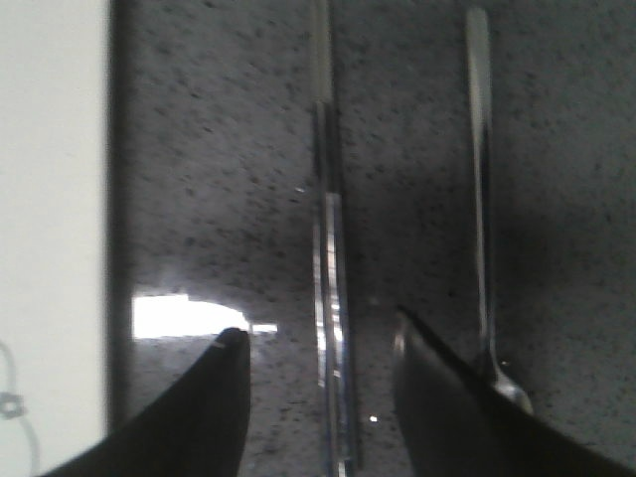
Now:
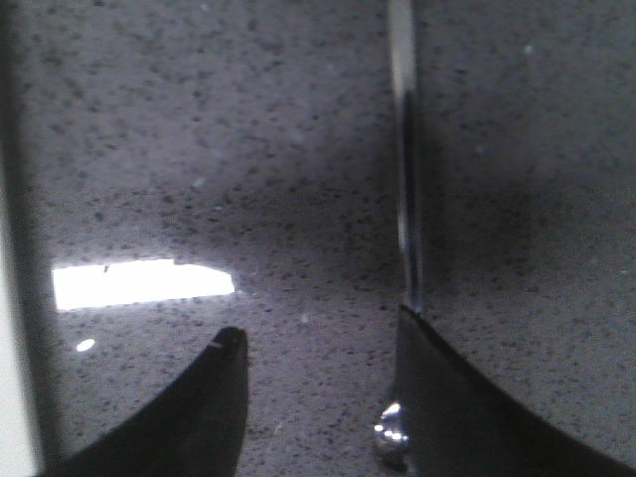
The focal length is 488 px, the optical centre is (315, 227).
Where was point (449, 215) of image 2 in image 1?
[520, 205]
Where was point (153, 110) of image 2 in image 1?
[248, 94]
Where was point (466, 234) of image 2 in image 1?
[535, 224]
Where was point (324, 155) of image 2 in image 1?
[403, 143]
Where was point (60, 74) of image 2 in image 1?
[168, 57]
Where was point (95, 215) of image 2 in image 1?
[187, 188]
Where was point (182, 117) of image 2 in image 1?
[274, 102]
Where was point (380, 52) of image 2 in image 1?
[459, 50]
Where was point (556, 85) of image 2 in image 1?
[623, 88]
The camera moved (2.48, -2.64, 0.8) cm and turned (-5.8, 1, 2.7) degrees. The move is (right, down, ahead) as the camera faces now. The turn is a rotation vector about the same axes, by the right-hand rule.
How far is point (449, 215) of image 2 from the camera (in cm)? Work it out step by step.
Match in image 1: (520, 205)
Lens distortion: small
With the camera's turn undone = (520, 205) rotated by (5.8, -1, -2.7) degrees = (510, 146)
Parallax in y = 146 − 215 = -69 px
Pixels from centre = 146 − 227 = -81 px
Depth = (focal length × move down − pixels from centre × move ahead) / parallax = (488 × (-2.64) − (-81) × 0.8) / (-69) = (-1288.32 − (-64.8)) / (-69) = -1223.52 / (-69) = 17.7 cm
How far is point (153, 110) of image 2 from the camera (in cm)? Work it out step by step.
Match in image 1: (248, 94)
Lens distortion: small
With the camera's turn undone = (248, 94) rotated by (5.8, -1, -2.7) degrees = (229, 42)
Parallax in x = 229 − 153 = 76 px
Pixels from centre = 229 − 315 = -86 px
Depth = (focal length × move right − pixels from centre × move ahead) / parallax = (488 × 2.48 − (-86) × 0.8) / 76 = (1210.24 − (-68.8)) / 76 = 1279.04 / 76 = 16.8 cm
